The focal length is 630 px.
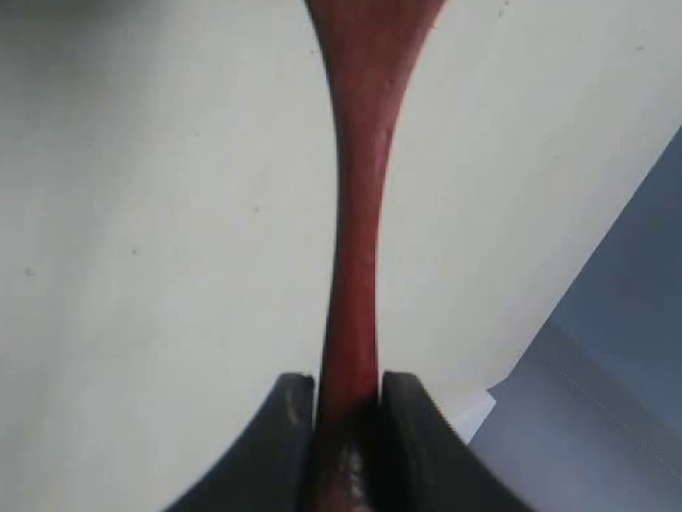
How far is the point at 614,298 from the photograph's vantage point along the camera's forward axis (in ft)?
3.117

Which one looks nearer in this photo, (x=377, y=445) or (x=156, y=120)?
(x=377, y=445)

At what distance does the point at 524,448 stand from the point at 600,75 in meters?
0.781

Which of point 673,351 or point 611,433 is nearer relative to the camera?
point 673,351

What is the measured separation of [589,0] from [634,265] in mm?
648

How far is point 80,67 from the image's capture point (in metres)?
0.193

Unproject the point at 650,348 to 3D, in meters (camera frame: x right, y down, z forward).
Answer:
(0.453, 0.136, 0.931)

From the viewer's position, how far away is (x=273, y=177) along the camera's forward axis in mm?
277

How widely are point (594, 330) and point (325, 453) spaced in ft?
3.228

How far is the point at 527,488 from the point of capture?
1.051 meters

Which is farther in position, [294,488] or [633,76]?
[633,76]

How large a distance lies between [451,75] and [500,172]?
118mm

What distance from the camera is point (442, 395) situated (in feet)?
2.162

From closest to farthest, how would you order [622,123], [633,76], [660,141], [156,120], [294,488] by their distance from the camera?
[294,488] < [156,120] < [633,76] < [622,123] < [660,141]

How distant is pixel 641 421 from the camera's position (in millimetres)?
972

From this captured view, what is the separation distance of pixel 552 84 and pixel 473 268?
159 mm

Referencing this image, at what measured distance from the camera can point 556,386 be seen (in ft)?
3.369

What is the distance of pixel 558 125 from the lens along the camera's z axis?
1.380 feet

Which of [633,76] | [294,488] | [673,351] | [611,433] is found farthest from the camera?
[611,433]

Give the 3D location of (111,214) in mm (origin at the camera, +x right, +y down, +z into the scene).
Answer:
(-84, -15, 235)

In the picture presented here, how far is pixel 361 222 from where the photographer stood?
101 millimetres

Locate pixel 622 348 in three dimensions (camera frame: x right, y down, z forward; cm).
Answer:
(42.8, 14.1, 96.8)

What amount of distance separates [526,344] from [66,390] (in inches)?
22.43
